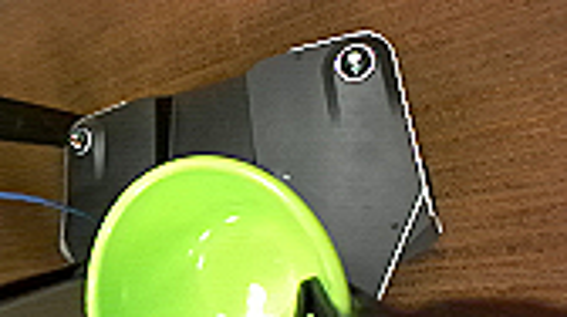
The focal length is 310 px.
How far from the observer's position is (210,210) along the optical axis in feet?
0.549

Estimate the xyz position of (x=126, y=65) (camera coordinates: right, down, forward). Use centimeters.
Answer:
(-44.9, -26.7, 87.6)

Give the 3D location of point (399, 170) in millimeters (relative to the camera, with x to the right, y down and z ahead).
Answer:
(153, 16, 399)

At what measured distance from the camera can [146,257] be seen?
15.5cm

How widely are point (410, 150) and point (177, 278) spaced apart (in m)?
0.335

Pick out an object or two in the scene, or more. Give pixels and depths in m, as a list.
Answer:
- bright green bowl (204,244): 0.170 m

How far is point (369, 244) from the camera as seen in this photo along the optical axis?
1.280 feet

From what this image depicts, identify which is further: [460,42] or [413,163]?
[460,42]

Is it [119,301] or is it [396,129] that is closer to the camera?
[119,301]

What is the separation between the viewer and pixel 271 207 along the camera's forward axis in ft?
0.499

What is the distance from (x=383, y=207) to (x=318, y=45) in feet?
0.849

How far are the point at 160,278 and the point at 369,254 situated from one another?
29.5cm

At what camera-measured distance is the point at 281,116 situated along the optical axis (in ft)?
1.538

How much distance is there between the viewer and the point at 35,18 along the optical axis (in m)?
0.968

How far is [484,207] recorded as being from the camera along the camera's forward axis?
0.486 m

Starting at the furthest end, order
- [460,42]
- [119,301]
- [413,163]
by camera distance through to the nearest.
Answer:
[460,42], [413,163], [119,301]

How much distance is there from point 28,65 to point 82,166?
621mm

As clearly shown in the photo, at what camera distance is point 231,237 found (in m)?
0.168
